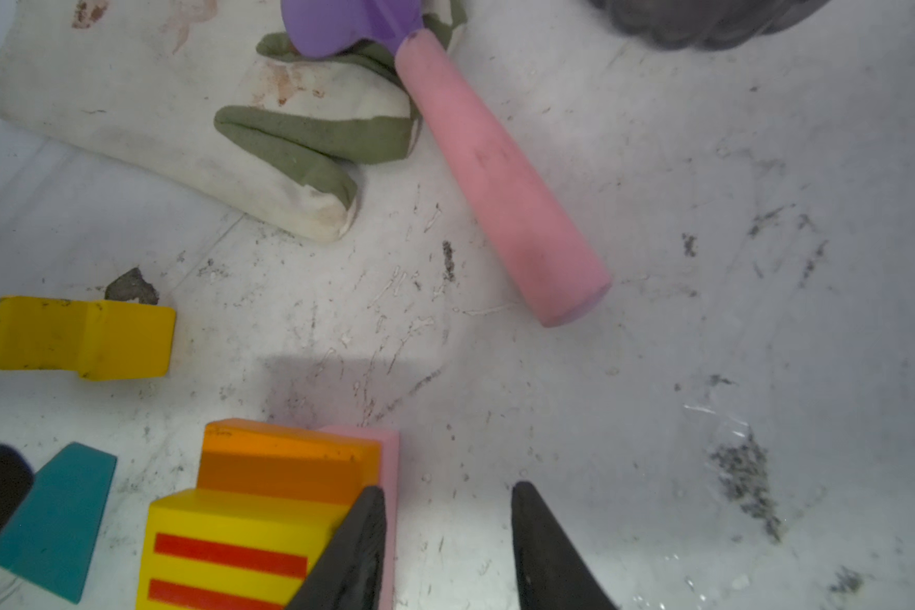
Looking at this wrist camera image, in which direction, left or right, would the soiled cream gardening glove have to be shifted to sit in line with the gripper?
Right
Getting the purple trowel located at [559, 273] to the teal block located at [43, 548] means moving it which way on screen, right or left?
Left
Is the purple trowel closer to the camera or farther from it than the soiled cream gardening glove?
Closer
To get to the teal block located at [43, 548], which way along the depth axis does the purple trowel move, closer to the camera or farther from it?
Farther
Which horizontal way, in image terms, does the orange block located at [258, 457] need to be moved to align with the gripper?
Right
